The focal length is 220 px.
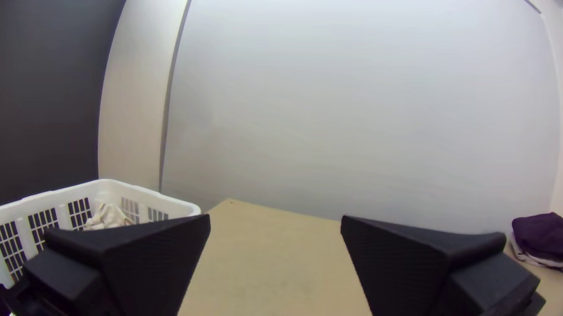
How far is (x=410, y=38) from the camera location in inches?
21.78

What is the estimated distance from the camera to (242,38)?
67.5cm

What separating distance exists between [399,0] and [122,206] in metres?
1.109

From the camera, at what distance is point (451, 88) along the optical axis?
542 mm

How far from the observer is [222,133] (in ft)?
2.400

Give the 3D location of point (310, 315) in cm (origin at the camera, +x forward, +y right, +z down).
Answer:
(25.1, 4.2, 22.0)

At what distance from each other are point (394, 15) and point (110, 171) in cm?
142.3

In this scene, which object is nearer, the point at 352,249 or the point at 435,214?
the point at 352,249

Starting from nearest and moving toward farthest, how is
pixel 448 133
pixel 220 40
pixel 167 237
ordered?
pixel 167 237 → pixel 448 133 → pixel 220 40

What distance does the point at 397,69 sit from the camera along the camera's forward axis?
58.1cm

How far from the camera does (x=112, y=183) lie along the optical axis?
51.4cm

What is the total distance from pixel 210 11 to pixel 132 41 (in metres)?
0.468

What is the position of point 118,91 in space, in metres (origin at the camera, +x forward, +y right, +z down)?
(0.839, -0.799, -0.337)

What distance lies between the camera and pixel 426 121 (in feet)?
1.907

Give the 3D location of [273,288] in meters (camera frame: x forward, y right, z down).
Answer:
(0.300, -0.012, 0.202)

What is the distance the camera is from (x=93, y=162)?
946 millimetres

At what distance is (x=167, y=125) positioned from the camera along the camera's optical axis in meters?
0.781

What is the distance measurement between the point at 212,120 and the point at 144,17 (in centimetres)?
70.0

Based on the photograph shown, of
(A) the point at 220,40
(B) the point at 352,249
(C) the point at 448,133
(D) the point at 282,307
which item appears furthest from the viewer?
(A) the point at 220,40

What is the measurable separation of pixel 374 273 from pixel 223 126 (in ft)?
2.330

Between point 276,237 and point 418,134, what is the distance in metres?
0.519

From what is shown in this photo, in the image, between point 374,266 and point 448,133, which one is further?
point 448,133

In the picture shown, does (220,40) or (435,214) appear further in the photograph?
(220,40)
